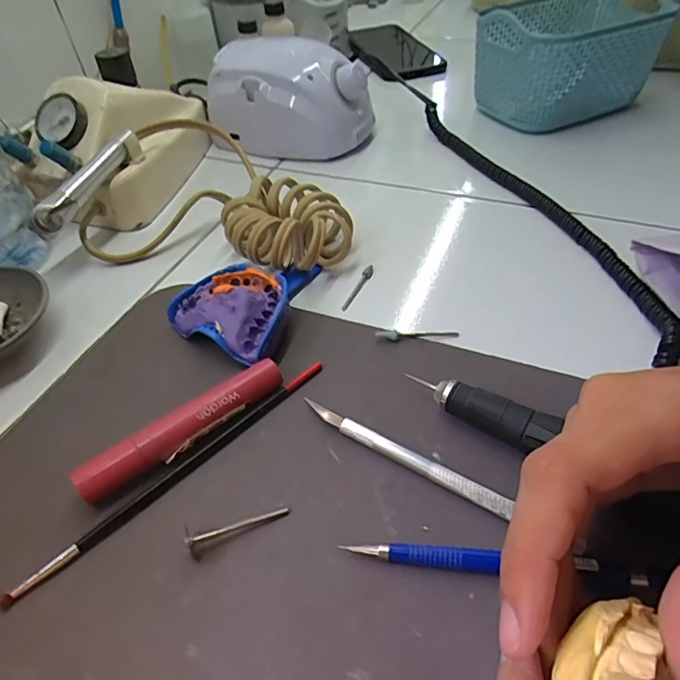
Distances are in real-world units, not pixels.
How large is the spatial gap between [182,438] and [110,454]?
1.25 inches

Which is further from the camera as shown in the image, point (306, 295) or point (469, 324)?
point (469, 324)

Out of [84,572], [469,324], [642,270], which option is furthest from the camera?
[469,324]

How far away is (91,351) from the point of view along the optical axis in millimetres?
301

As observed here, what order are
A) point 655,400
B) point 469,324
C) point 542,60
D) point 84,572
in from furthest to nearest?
point 469,324, point 542,60, point 84,572, point 655,400

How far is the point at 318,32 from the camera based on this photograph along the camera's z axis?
481mm

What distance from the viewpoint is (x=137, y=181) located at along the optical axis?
366 mm

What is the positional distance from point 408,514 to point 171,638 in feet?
0.346

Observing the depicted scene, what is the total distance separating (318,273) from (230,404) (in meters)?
0.126

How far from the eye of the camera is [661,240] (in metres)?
0.297

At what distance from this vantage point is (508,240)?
411 mm

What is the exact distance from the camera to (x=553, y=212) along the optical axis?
0.361 metres

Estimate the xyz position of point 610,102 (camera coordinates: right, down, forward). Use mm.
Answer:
(260, -228, 469)

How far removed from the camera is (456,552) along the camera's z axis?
19.4cm

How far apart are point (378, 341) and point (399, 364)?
2.1 cm

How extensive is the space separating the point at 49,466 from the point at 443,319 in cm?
36.6

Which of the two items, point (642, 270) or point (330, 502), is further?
point (642, 270)

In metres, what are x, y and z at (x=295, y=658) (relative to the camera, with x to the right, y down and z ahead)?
(-0.016, 0.116, 0.178)

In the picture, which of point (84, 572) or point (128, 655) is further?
point (84, 572)

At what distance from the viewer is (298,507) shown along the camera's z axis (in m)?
0.219

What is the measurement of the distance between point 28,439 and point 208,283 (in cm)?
12.9

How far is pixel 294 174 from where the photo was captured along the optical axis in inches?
17.54

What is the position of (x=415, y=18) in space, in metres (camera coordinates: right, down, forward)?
(0.137, -0.587, 0.890)
